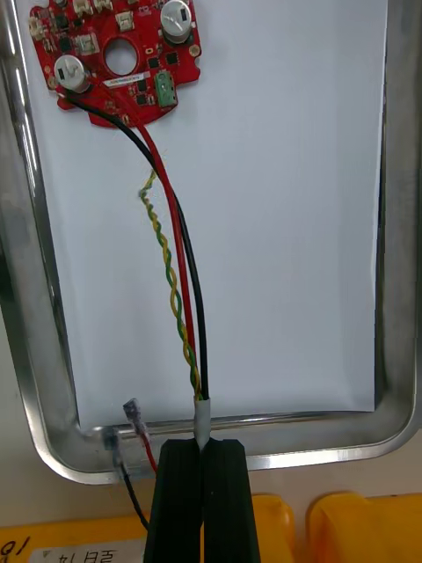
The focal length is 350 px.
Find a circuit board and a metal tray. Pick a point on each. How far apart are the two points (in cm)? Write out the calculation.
Circuit board: at (61, 38), depth: about 19.0 cm
Metal tray: at (30, 288), depth: about 21.0 cm
Gap across the image: about 14.1 cm
Depth gap = 21.0 - 19.0 = 2.0 cm
Total distance = sqrt(gap across the image^2 + depth gap^2) = sqrt(14.1^2 + 2.0^2) = 14.2 cm
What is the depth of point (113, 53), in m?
0.197
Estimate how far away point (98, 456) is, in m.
0.237
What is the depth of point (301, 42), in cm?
20.1
